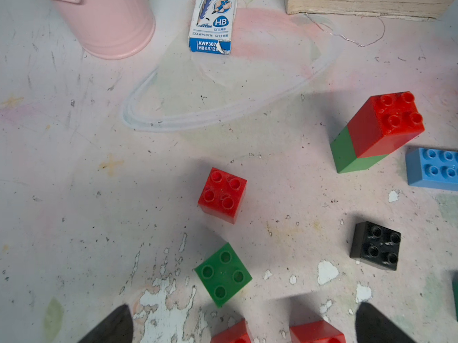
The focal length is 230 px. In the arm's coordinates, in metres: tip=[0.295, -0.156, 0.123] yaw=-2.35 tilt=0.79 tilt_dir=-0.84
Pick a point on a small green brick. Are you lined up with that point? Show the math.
Small green brick: pixel (222, 272)
Where the gripper would land if lowered vertically: (237, 285)
Error right in the image ≈ -0.012 m
Error up in the image ≈ 0.008 m
Image right, in the arm's axes = (cos(yaw), sin(yaw)) = (cos(-2.35), sin(-2.35)) = (-0.703, -0.711)
Image up, in the arm's axes = (-sin(yaw), cos(yaw)) = (0.711, -0.703)
Move = error right × image right + error up × image up = -0.012 × (-0.703, -0.711) + 0.008 × (0.711, -0.703) = (0.014, 0.003) m
Goal = tip + move = (0.295, -0.156) + (0.014, 0.003) = (0.309, -0.153) m
Distance to move = √(0.014² + 0.003²) = 0.014 m
Lined up (within 0.02 m)? 0.014 < 0.02, so yes
